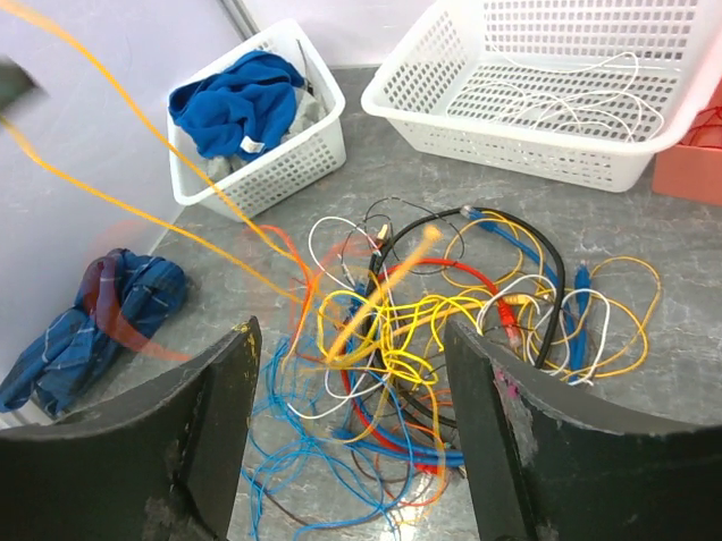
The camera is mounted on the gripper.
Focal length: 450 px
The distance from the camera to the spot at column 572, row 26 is 55.8 centimeters.
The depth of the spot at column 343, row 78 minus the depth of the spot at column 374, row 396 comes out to 34.7 centimeters.
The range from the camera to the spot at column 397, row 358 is 45.8 centimeters.
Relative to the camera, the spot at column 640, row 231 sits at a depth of 43.6 centimeters.
